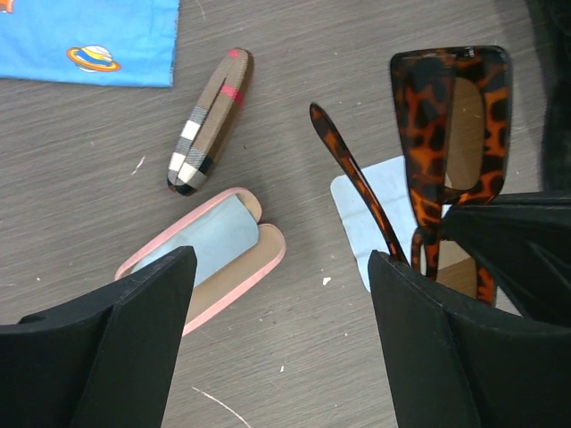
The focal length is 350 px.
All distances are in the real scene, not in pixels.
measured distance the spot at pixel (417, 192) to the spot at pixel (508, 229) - 0.035 m
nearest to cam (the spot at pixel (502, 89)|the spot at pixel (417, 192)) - the spot at pixel (502, 89)
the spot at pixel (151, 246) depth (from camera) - 0.328 m
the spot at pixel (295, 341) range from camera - 0.382 m
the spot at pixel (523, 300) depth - 0.132 m
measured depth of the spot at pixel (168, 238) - 0.328 m
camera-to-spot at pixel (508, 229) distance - 0.127 m
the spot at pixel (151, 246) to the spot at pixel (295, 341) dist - 0.183 m
